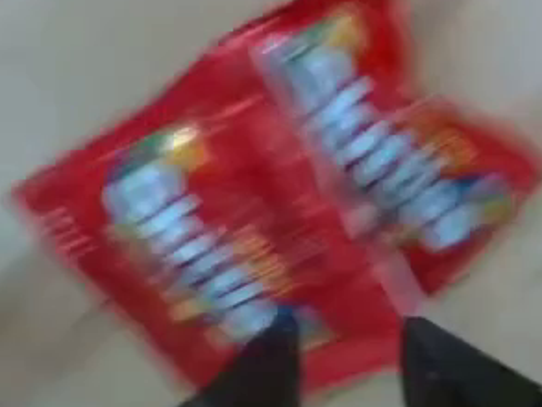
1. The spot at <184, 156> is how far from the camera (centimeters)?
12.1 cm.
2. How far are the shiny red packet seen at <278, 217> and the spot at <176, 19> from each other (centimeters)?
4.8 cm.
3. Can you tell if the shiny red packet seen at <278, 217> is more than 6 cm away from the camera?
Yes.
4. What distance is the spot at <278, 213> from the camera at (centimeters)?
12.4 cm.
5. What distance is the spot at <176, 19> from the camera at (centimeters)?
13.1 cm.
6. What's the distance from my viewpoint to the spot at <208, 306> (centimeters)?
13.6 cm.
